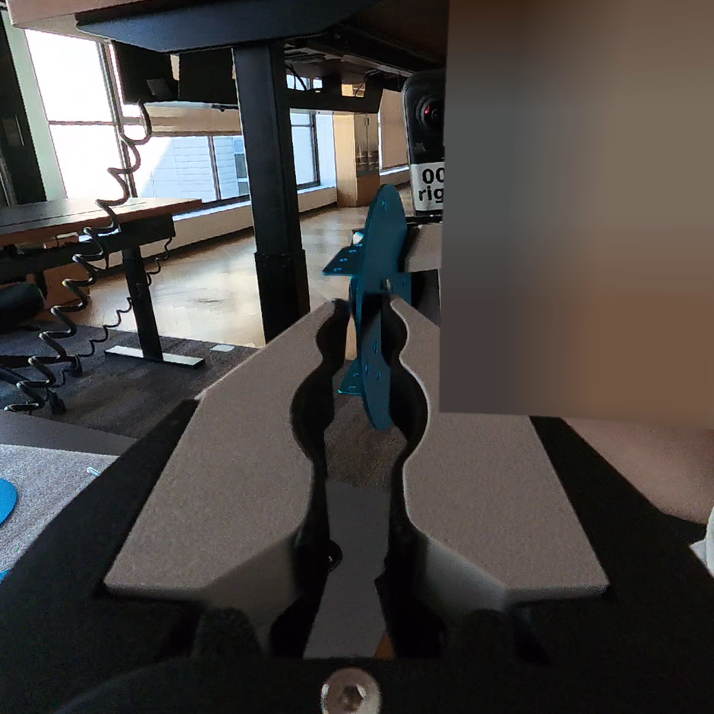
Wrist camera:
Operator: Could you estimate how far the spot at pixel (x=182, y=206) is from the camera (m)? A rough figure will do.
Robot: 2.0 m
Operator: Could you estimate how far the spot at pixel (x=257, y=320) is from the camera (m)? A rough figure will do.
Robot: 3.0 m
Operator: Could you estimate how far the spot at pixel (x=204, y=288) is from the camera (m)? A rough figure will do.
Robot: 3.7 m
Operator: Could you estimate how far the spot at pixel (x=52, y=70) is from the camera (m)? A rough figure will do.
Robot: 3.9 m
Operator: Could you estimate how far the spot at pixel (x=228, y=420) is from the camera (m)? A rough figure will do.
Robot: 0.1 m
